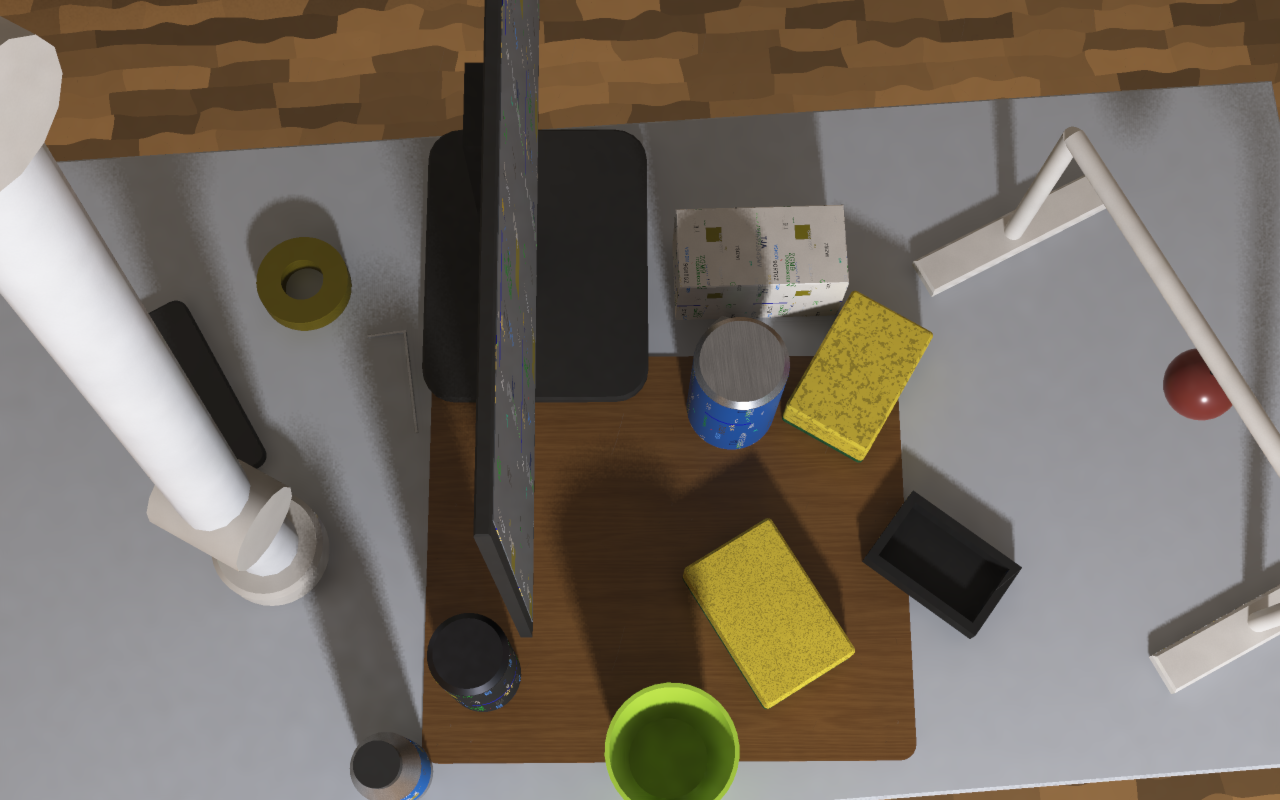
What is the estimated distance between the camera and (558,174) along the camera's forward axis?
1.254 m

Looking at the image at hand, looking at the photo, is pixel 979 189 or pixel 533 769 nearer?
pixel 533 769

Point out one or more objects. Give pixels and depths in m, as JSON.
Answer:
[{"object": "sponge", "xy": [767, 613], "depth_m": 1.143}, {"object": "ball", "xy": [1194, 388], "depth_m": 1.057}]

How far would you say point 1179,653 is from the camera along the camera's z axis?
1161 millimetres

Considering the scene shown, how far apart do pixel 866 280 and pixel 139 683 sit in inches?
24.24

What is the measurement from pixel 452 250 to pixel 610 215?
124mm

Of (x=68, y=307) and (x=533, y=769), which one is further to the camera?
(x=533, y=769)

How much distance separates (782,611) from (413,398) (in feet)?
1.043

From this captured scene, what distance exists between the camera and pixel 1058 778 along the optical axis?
114.8 centimetres

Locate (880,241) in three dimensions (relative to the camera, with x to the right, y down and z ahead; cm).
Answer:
(18.7, -12.3, 125.5)

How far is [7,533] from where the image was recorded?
118.6 cm

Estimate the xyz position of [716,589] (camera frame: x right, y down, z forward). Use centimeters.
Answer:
(5.4, 13.4, 114.7)

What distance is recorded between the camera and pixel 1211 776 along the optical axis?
6.562 feet

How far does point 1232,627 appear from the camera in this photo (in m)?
1.166

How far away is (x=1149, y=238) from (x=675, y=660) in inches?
17.26

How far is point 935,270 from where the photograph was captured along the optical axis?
1.237 metres

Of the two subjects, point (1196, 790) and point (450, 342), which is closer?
point (450, 342)

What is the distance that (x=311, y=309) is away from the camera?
1.215 m
